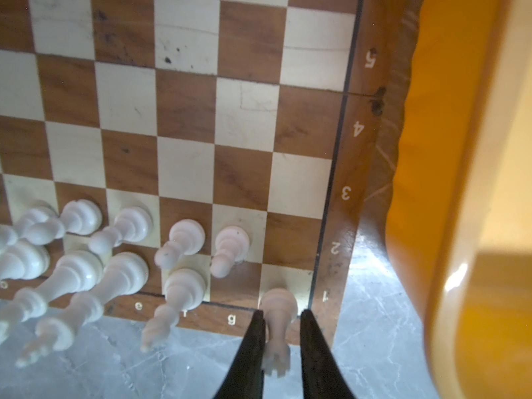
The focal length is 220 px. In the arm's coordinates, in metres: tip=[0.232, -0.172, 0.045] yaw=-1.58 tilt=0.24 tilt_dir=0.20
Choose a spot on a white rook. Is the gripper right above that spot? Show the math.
White rook: at (279, 300)
Spot straight below the gripper: (281, 325)
Offset right in the picture ≈ -0.001 m
Offset up in the picture ≈ 0.005 m
Picture right, in the arm's axes = (cos(yaw), sin(yaw)) = (cos(-1.58), sin(-1.58)) = (-0.009, -1.000)
Picture up, in the arm's axes = (-sin(yaw), cos(yaw)) = (1.000, -0.009)
Move = offset right × picture right + offset up × picture up = -0.001 × (-0.009, -1.000) + 0.005 × (1.000, -0.009) = (0.005, 0.001) m
New position = tip + move = (0.232, -0.172) + (0.005, 0.001) = (0.237, -0.171) m
Distance to move = √(0.005² + 0.001²) = 0.005 m
Lined up (within 0.02 m)? 0.005 < 0.02, so yes
